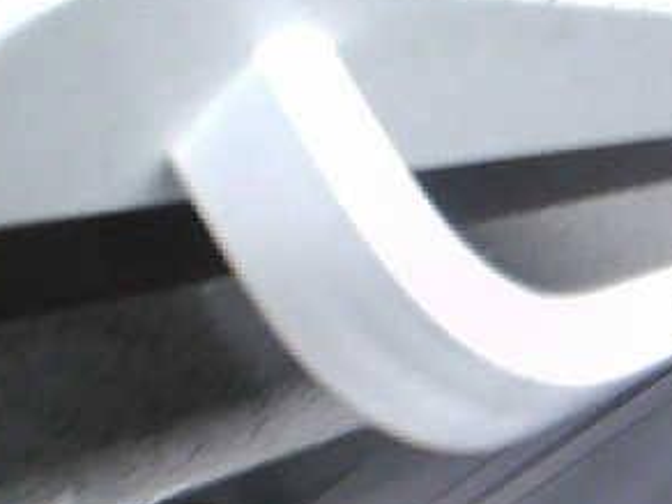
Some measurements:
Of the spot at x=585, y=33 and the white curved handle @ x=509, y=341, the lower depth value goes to the white curved handle @ x=509, y=341.
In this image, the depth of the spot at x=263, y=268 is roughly 8.4 centimetres.
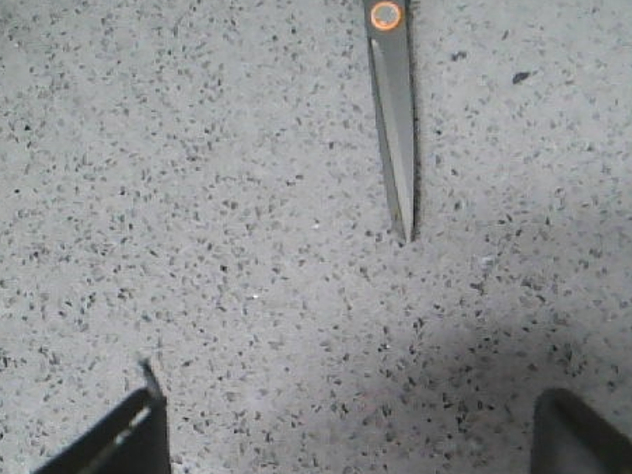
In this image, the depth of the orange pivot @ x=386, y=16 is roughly 24.6 centimetres.
